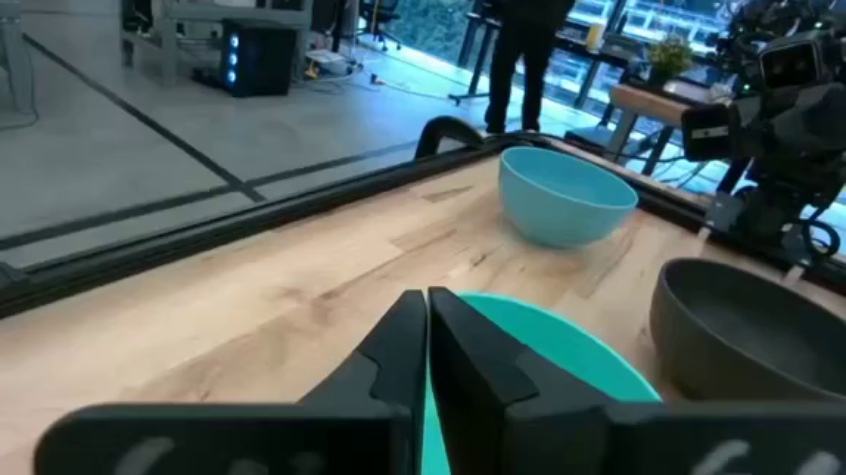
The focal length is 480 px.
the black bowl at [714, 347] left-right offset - Right by 191 mm.
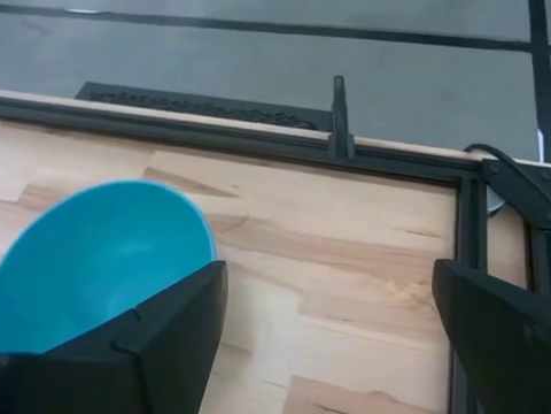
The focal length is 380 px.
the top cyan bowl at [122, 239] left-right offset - Left by 148 mm.
